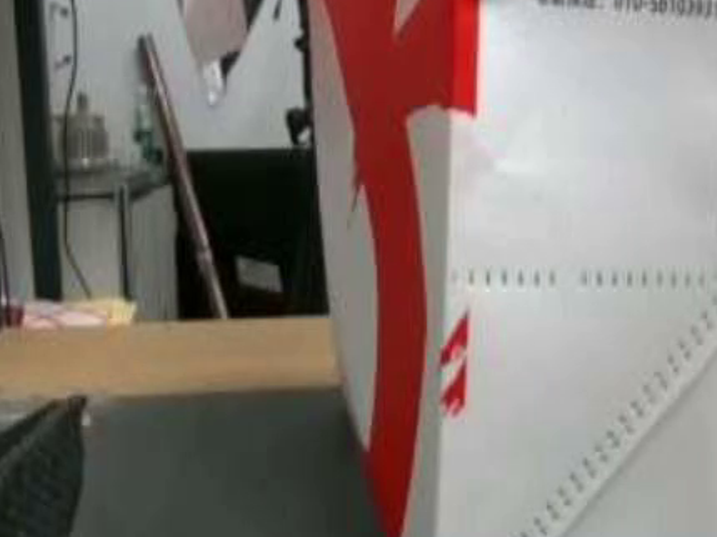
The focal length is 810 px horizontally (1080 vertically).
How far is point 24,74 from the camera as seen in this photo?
129.9cm

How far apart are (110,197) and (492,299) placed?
5.560ft

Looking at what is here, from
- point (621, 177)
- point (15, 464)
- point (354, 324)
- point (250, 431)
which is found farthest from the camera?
point (250, 431)

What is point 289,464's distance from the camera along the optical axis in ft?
1.393

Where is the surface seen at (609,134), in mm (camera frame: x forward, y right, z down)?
(225, 68, -27)

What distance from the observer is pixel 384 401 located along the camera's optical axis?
0.286m

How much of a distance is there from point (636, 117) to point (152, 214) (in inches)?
85.12

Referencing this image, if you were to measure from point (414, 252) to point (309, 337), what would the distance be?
1.553 ft

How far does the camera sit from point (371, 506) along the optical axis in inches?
14.62

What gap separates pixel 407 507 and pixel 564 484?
53mm

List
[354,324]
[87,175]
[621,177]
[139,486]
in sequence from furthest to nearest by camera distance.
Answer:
[87,175], [139,486], [354,324], [621,177]

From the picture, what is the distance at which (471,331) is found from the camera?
0.225 meters

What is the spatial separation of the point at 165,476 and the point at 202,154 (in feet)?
7.596

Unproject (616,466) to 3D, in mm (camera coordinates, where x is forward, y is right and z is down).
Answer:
(231, 74, 43)

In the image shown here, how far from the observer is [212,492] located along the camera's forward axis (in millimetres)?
394

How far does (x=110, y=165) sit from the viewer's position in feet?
6.072

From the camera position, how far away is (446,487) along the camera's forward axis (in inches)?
8.97

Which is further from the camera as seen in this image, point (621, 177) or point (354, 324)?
point (354, 324)

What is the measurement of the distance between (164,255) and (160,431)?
205.0 cm

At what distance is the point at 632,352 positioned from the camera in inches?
9.02

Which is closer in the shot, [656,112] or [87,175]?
[656,112]

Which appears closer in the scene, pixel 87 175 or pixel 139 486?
pixel 139 486

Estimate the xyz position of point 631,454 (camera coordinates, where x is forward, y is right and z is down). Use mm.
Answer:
(231, 78, 40)
